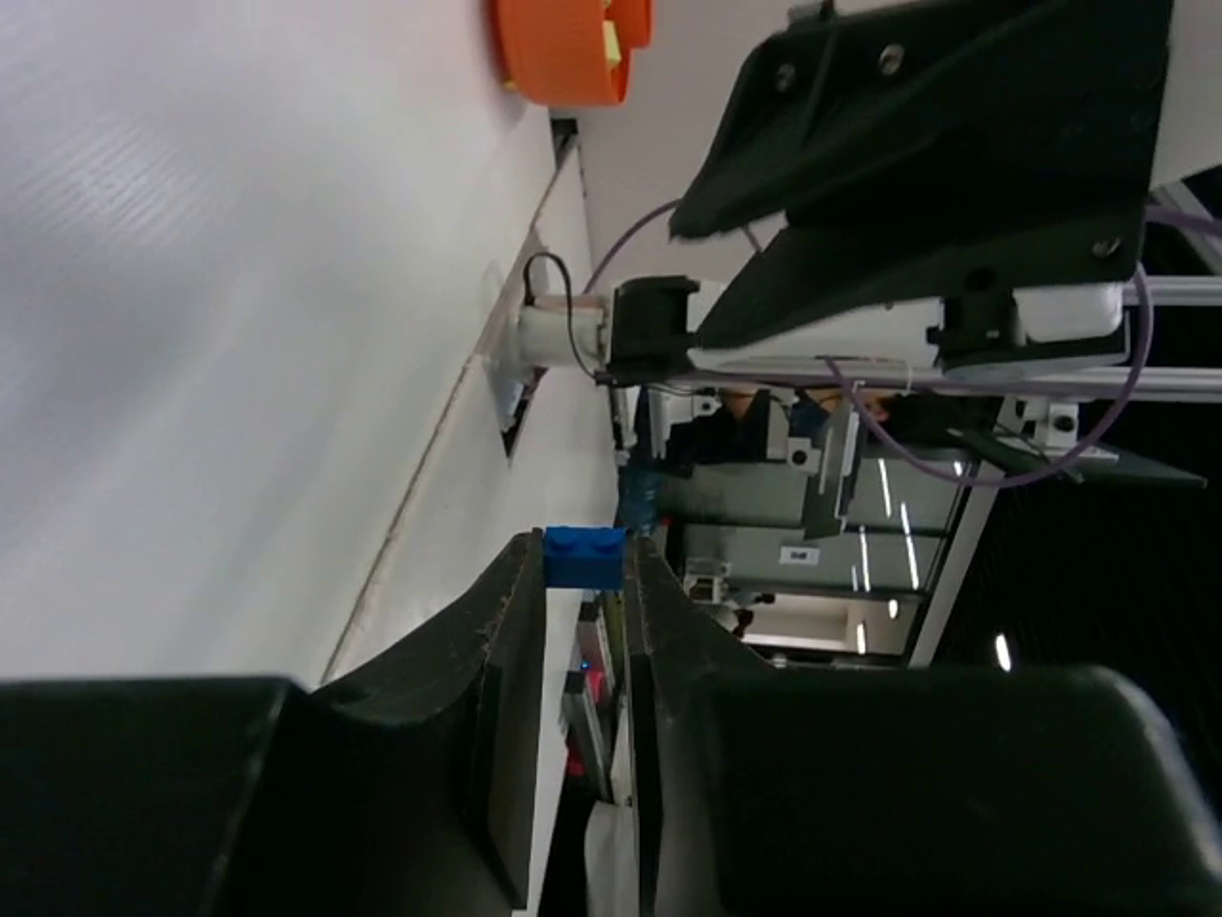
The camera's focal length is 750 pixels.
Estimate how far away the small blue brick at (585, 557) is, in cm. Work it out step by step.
Real size ≈ 1.2 cm
Edges: (585, 528), (585, 589)
Apparent size = 589 − 528 = 61 px
Distance = focal length × real size / apparent size = 750 × 1.2 / 61 = 14.8 cm
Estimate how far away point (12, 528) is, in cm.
21.6
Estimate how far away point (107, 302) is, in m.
0.245
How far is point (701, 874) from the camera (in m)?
0.040
